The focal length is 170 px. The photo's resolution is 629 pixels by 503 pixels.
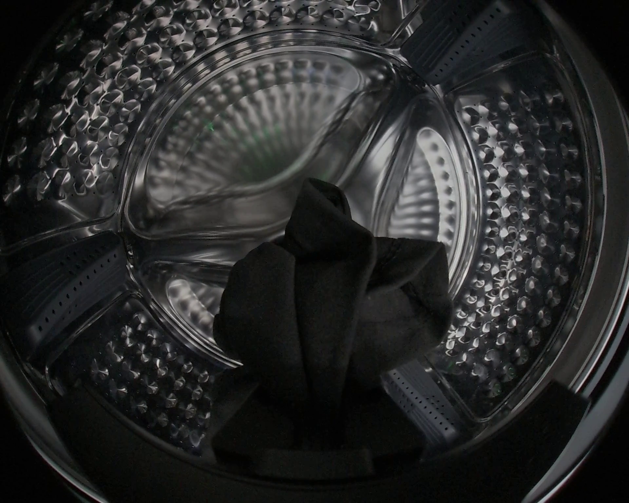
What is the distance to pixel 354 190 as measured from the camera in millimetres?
162

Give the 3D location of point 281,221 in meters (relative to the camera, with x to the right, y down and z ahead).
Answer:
(-0.031, -0.028, 0.158)

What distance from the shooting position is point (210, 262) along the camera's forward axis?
172 millimetres

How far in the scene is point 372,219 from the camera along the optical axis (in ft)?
0.549

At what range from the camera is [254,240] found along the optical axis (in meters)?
0.166

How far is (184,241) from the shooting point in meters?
0.161

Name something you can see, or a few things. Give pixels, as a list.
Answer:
- drum (524, 196)
- dark garment (328, 307)

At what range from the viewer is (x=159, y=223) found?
14.9 cm

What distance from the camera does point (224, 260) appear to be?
0.563ft
